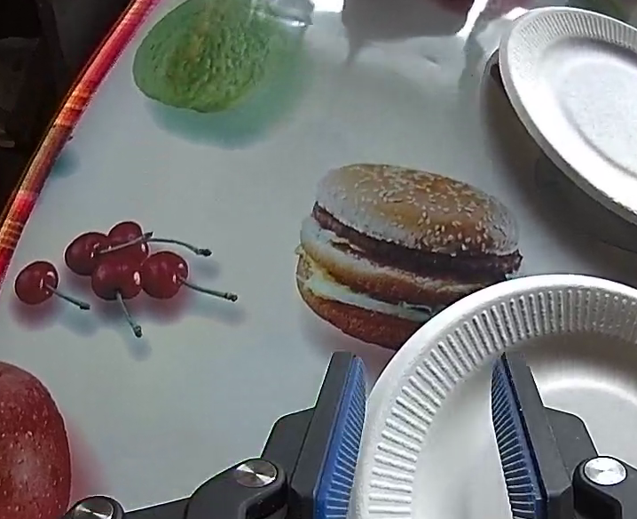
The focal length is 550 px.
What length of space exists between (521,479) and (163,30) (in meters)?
0.256

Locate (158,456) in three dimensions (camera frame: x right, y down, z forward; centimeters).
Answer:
(-5.6, 6.6, 17.1)

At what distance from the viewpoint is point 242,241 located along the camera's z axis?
0.210m

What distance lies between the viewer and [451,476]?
0.172m

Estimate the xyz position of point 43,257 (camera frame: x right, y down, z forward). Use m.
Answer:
(-0.109, 0.000, 0.195)

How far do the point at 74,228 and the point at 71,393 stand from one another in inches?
2.52

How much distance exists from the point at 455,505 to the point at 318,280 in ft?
0.315

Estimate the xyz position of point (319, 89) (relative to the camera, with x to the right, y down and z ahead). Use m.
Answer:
(-0.001, -0.080, 0.250)

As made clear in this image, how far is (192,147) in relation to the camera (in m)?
0.225

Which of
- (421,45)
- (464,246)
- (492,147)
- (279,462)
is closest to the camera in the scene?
(279,462)

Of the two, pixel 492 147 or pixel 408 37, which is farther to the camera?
pixel 408 37

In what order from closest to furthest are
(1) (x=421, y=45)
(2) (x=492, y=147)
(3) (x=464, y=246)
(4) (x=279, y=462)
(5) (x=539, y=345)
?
(4) (x=279, y=462), (5) (x=539, y=345), (3) (x=464, y=246), (2) (x=492, y=147), (1) (x=421, y=45)

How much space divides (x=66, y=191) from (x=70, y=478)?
0.111m

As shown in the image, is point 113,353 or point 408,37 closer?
point 113,353

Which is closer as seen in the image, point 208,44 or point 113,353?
point 113,353

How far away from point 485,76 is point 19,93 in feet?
1.537

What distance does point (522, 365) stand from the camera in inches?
4.22

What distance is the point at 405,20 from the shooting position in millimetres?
283

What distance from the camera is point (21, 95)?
495 millimetres

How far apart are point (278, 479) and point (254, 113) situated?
18.5cm

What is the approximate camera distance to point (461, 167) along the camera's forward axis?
24.0cm

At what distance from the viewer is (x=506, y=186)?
239 mm

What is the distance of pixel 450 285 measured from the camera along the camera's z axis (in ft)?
0.699
